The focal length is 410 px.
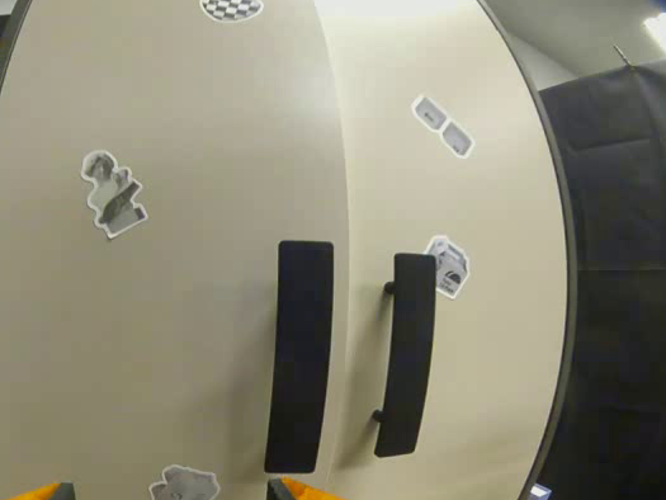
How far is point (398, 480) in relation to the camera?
0.858 ft

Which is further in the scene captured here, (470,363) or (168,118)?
(470,363)

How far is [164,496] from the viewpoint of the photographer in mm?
207

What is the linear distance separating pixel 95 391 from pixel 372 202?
23.3 centimetres

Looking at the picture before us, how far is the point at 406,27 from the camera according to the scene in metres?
0.343

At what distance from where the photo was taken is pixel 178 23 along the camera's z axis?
0.879ft

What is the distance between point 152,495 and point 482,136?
411 mm

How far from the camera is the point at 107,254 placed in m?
0.221

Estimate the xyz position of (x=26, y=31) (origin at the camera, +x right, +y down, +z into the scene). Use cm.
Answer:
(-22.7, -23.1, 22.8)

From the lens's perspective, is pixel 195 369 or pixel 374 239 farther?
pixel 374 239

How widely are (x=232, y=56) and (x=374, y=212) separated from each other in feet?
0.548

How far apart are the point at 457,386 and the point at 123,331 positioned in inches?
9.58

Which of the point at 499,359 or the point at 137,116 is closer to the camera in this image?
the point at 137,116

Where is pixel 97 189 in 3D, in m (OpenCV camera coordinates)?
(-0.146, -0.048, 0.225)

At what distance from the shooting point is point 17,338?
0.192 meters

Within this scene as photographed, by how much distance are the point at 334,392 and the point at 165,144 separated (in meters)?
0.215

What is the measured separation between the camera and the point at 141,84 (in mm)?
248

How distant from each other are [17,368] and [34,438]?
0.058 meters

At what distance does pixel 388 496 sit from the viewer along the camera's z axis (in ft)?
0.845

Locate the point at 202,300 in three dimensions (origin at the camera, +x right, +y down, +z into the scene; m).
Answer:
(-0.079, 0.035, 0.236)

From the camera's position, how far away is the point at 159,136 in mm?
245
